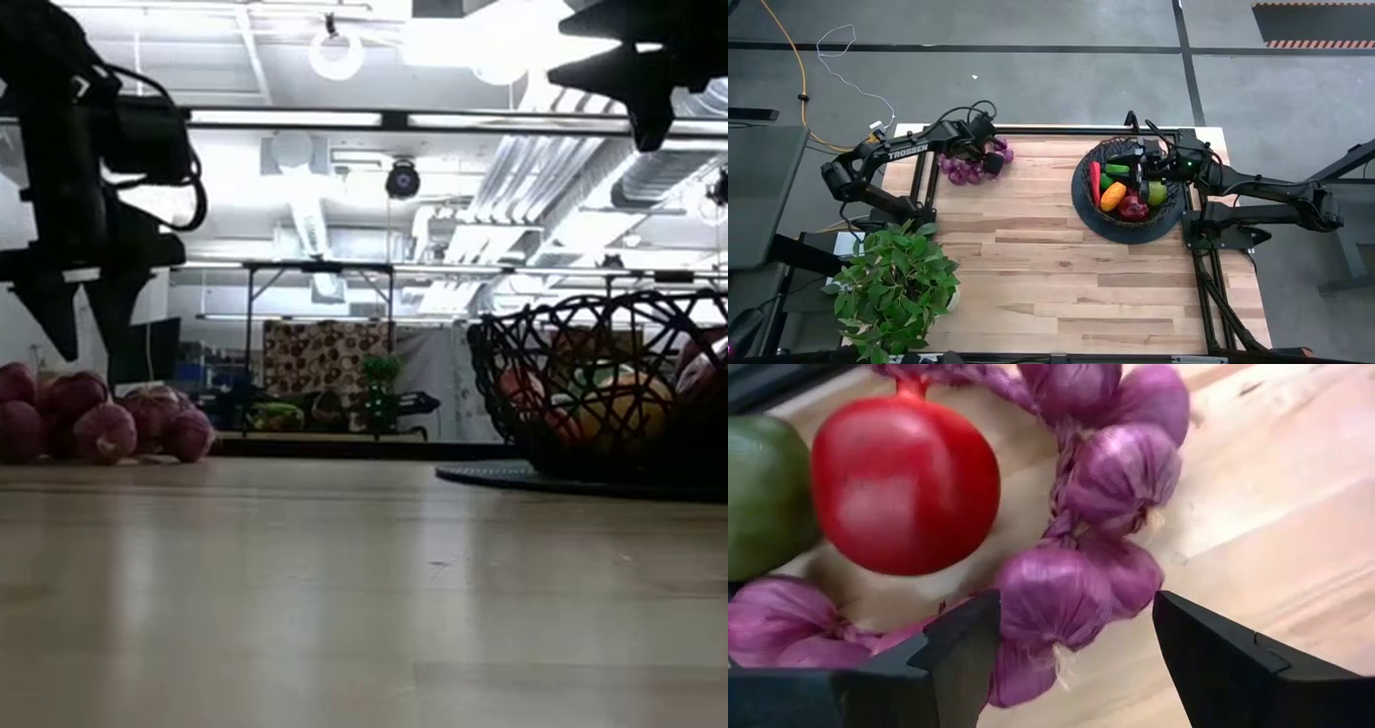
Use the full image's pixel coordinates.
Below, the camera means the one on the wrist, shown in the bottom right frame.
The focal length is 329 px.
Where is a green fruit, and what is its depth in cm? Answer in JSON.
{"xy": [765, 491], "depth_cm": 14.6}
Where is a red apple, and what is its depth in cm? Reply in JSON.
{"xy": [906, 483], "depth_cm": 12.2}
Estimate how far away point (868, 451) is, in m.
0.120
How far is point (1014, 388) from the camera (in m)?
0.174
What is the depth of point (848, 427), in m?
0.121
